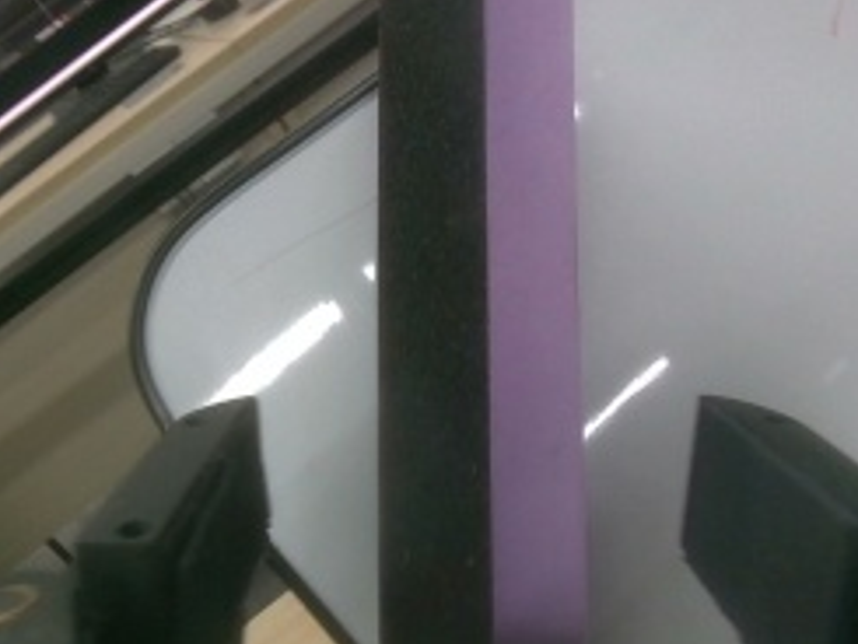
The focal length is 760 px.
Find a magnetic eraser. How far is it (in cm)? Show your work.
Location: (478, 204)
Edge pixels: (379, 324), (575, 319)
Span in the image = sqrt((575 - 379)^2 + (324 - 319)^2) = 196 px
True span ≈ 2.7 cm
Distance = focal length * true span / span in the image = 760 * 2.7 / 196 = 10.5 cm
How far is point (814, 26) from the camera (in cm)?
16.3
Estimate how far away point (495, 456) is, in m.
0.102
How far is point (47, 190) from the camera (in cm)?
111.7
